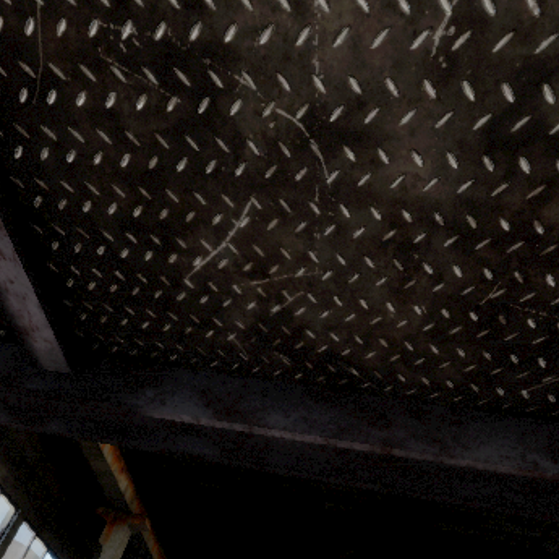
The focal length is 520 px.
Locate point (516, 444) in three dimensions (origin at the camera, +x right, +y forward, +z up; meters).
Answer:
(0.64, 1.35, -0.45)

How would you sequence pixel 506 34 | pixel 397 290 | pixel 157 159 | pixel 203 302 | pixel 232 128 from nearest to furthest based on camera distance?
pixel 506 34
pixel 232 128
pixel 157 159
pixel 397 290
pixel 203 302

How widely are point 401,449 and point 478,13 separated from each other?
97 cm

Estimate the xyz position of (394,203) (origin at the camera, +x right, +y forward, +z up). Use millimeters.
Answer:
(238, 1121, 147)

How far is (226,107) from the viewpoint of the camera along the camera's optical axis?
1076 millimetres

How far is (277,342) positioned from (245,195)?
45 cm

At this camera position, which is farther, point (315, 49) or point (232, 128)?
point (232, 128)

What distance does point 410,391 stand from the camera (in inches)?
57.0

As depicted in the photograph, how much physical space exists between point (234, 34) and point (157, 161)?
31cm

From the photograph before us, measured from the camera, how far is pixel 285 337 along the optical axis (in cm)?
142

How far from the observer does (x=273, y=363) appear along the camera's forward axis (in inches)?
58.8

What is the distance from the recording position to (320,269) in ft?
4.13

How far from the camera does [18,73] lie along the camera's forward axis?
1124 millimetres

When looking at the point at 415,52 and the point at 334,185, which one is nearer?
the point at 415,52

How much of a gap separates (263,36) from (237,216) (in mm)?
366

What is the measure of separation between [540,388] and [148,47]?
120cm

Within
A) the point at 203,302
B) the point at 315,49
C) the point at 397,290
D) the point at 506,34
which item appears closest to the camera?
the point at 506,34

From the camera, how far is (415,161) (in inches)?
41.7

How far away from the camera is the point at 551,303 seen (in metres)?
1.18

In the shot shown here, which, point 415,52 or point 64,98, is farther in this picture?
point 64,98

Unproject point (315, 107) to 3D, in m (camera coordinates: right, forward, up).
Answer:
(0.07, 1.04, 0.31)

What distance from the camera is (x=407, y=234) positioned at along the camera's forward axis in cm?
116

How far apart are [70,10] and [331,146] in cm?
53
